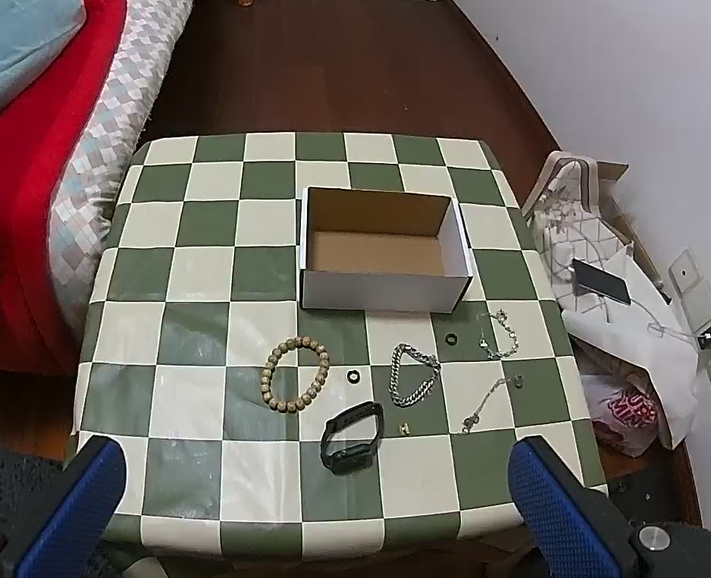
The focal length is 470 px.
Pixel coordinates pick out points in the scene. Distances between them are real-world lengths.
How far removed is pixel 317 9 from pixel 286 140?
174.7 cm

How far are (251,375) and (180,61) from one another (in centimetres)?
163.2

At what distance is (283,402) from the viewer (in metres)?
0.45

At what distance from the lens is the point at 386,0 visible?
216.2cm

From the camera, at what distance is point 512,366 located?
51.0 cm

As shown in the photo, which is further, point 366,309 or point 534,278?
point 534,278

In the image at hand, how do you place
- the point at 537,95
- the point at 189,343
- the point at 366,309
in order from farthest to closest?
the point at 537,95
the point at 366,309
the point at 189,343

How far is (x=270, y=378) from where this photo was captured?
18.37 inches

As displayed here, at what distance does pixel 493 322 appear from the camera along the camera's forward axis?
54.1 centimetres

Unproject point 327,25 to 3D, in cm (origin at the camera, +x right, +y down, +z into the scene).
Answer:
(-10.4, -120.8, 189.0)

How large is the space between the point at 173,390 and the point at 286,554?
201 mm

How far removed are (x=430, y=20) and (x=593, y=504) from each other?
2.45 m

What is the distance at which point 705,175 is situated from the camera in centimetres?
80.3

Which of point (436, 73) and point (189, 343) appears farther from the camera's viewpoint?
point (436, 73)

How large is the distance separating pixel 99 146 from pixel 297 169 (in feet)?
1.06

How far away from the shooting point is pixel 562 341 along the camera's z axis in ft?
1.76

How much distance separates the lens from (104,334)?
468mm

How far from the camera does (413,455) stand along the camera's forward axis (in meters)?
0.44

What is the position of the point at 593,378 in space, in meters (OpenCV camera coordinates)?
(0.513, 0.185, 0.891)

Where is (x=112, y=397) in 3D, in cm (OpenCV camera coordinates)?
(-25.1, 11.3, 42.8)

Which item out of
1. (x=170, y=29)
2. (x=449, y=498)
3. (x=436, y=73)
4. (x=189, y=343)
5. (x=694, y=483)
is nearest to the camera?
(x=449, y=498)

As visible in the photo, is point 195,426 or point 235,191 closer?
point 195,426

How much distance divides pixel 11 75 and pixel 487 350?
0.88m
